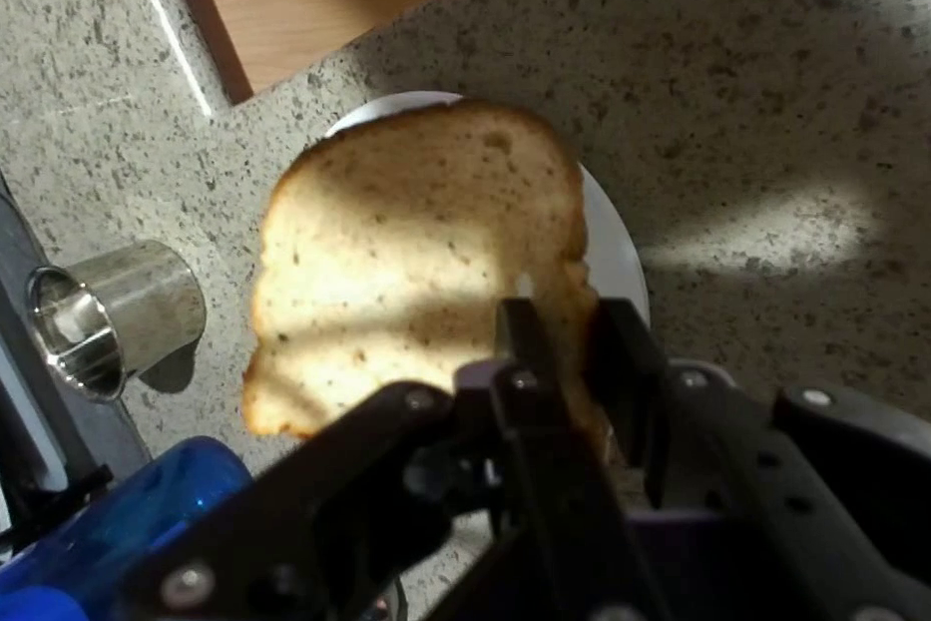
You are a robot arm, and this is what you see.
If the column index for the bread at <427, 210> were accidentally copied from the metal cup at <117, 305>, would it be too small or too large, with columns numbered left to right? too small
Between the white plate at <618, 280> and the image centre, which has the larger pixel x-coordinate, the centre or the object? the object
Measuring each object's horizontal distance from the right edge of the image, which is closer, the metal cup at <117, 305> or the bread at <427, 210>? the bread
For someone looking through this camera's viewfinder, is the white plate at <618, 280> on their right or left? right
